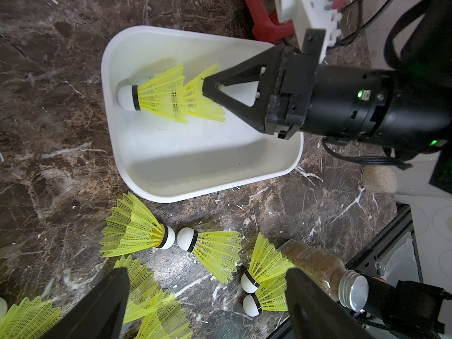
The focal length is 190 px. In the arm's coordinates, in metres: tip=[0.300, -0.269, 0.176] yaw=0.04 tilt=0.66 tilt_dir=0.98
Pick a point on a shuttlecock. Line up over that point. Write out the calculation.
Shuttlecock: at (134, 232)
Going straight down, the gripper lands at: (156, 222)
Gap right in the picture ≈ -0.025 m
Gap up in the picture ≈ -0.002 m
Picture right, in the arm's axes = (cos(yaw), sin(yaw)) = (cos(0.04), sin(0.04)) = (0.999, 0.040)
Picture up, in the arm's axes = (-sin(yaw), cos(yaw)) = (-0.040, 0.999)
Move = gap right * picture right + gap up * picture up = -0.025 * (0.999, 0.040) + (-0.002) * (-0.040, 0.999) = (-0.025, -0.003) m
Goal = tip + move = (0.300, -0.269) + (-0.025, -0.003) = (0.275, -0.272) m
Distance to move = sqrt((-0.025)^2 + (-0.003)^2) = 0.025 m
Lined up before the move (within 0.02 m)? 0.025 >= 0.02, so no
